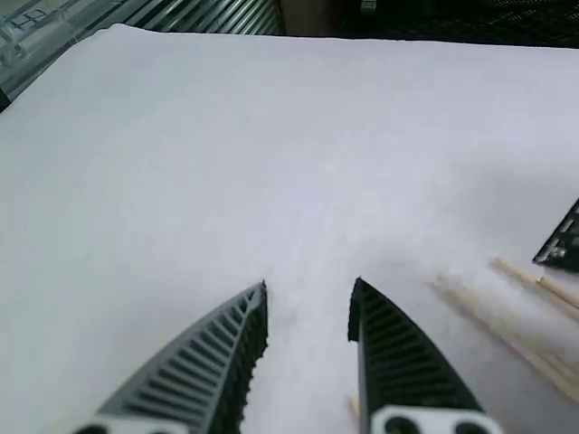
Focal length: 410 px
pixel (318,343) z-depth (cm): 23.2
depth of pixel (268,223) (cm): 29.6
true distance pixel (462,19) to pixel (268,223) (cm): 61.6
pixel (365,33) z-depth (cm): 81.0
estimated depth of pixel (462,19) (cm): 70.1
